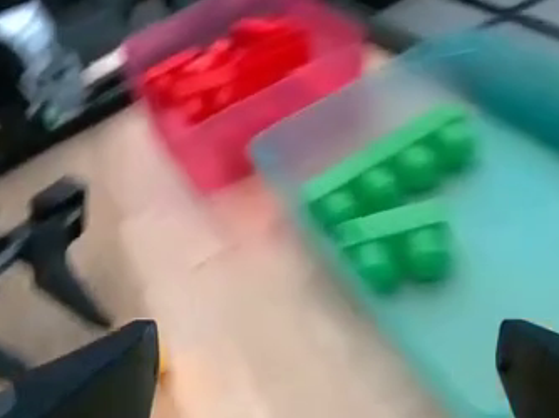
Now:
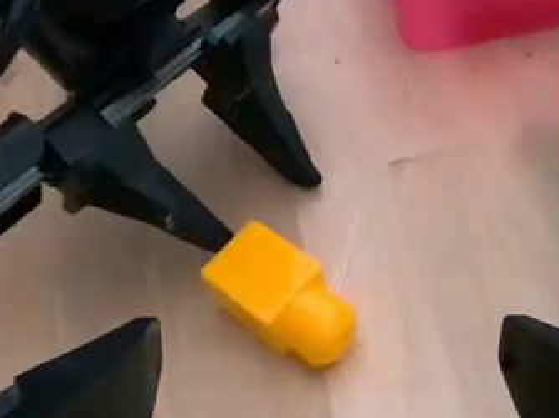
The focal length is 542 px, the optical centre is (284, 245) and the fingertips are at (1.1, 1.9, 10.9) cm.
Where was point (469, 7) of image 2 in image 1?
[226, 160]
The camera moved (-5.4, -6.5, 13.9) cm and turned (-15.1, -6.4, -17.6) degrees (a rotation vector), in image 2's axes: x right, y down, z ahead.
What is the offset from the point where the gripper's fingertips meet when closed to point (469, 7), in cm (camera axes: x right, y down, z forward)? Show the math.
Match in image 1: (226, 160)
Lens distortion: small
Corrected for the turn = (226, 160) rotated by (15.1, 6.4, 17.6) degrees = (338, 1)
Shift in x = 338 - 469 = -131 px
Pixels from centre = 338 - 284 = 54 px
Depth = (focal length · move right - pixels from centre · move ahead) / shift = (542 · (-5.4) - 54 · 13.9) / (-131) = (-2926.8 - 750.6) / (-131) = -3677.4 / (-131) = 28.1 cm
Right of the camera ≈ 9.7 cm
Down from the camera ≈ -12.5 cm
Offset = (right, down, depth) - fingertips = (9.7, -12.5, 28.1) - (1.1, 1.9, 10.9) = (8.6, -14.4, 17.2) cm
Between the fingers? no
